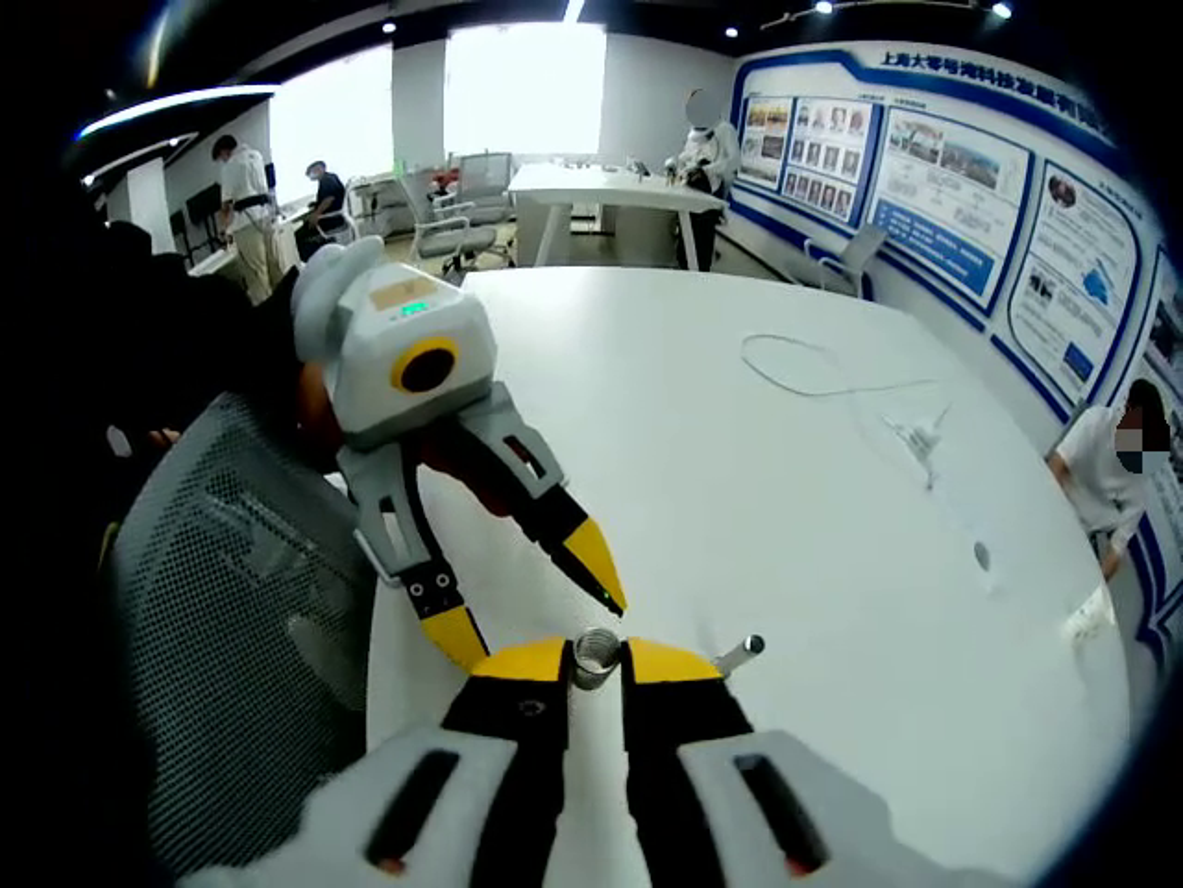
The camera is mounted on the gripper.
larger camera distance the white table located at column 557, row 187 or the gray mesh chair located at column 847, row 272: the gray mesh chair
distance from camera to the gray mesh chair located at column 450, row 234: 79.1 inches
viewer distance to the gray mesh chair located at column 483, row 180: 95.7 inches
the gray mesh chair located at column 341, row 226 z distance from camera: 97.5 inches
